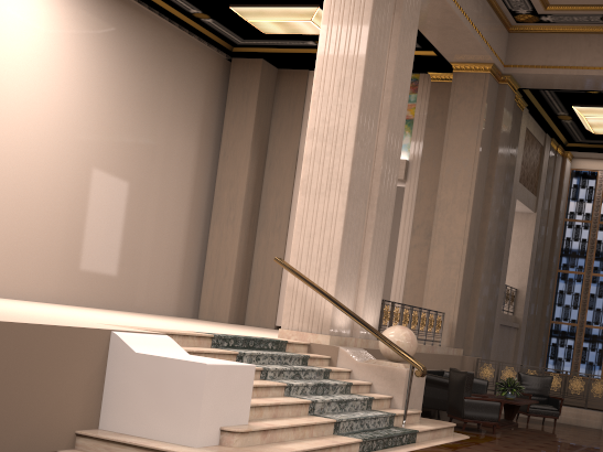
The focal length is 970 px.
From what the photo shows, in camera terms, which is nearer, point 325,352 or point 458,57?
point 325,352

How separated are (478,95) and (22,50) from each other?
795cm

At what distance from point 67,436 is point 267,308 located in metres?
12.6

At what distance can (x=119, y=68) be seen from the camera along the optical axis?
1747 cm

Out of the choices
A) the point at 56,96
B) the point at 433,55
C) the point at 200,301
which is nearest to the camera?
the point at 56,96

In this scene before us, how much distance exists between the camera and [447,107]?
62.5 feet

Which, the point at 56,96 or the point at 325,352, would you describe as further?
the point at 56,96

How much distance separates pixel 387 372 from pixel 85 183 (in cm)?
718

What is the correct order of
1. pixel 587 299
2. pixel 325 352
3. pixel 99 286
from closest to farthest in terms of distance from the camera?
pixel 325 352 → pixel 99 286 → pixel 587 299

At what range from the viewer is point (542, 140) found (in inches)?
898

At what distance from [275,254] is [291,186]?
1423 millimetres

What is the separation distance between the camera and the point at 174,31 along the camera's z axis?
62.0 ft

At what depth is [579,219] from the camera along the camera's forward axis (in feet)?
81.6

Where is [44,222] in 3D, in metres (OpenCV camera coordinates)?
(-4.10, -0.04, 15.96)

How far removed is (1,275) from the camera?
15.2 m

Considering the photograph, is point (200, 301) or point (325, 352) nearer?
point (325, 352)

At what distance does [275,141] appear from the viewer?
20562 mm

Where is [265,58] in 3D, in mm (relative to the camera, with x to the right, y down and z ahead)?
(-712, -3326, 20120)

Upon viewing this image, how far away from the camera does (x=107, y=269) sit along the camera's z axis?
17.5m

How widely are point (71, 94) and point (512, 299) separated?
1120 cm

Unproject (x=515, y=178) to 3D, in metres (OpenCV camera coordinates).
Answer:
(4.53, -1.01, 20.58)

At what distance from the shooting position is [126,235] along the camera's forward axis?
1792 cm

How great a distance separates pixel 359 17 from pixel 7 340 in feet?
24.5
